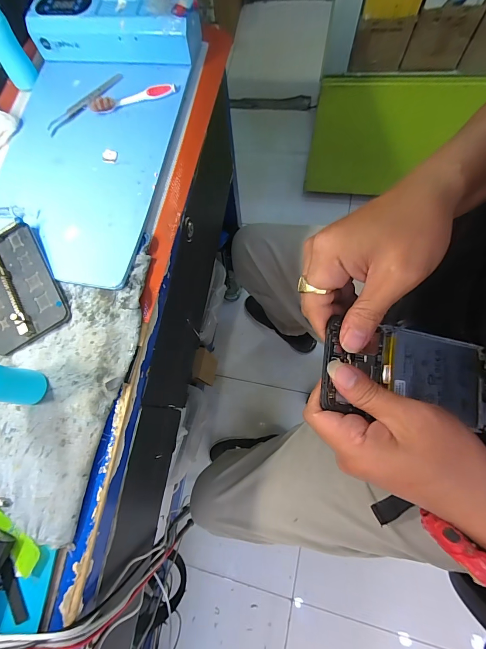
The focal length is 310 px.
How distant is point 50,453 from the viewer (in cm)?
28.1

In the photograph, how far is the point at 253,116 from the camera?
4.717 feet

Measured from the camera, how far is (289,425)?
103.6 cm

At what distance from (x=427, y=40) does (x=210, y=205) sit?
2.006 feet

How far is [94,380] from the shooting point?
297 millimetres

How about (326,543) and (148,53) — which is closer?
(148,53)

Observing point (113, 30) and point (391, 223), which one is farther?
point (113, 30)

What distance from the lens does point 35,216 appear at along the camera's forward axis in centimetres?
35.4

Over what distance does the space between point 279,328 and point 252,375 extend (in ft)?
0.79

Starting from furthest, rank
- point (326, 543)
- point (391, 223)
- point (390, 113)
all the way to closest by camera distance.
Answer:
point (390, 113)
point (326, 543)
point (391, 223)

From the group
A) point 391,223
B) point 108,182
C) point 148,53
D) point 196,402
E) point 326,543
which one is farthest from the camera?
point 196,402

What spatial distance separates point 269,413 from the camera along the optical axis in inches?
41.82

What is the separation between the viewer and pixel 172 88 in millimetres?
386

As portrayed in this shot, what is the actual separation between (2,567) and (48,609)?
0.190ft

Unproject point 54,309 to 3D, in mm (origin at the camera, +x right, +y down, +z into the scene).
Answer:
(-198, -14, 312)

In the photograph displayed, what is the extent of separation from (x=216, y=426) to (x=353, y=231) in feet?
3.12

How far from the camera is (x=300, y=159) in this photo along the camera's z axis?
4.415ft

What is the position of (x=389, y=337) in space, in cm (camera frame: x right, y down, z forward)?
(11.2, 1.2, 25.4)

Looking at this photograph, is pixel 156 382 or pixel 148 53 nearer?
pixel 148 53

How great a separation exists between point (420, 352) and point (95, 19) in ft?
1.65

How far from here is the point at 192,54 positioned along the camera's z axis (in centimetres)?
40.2

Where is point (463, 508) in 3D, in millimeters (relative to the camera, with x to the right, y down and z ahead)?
(134, 114, 197)

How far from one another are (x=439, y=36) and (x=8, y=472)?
1103 millimetres
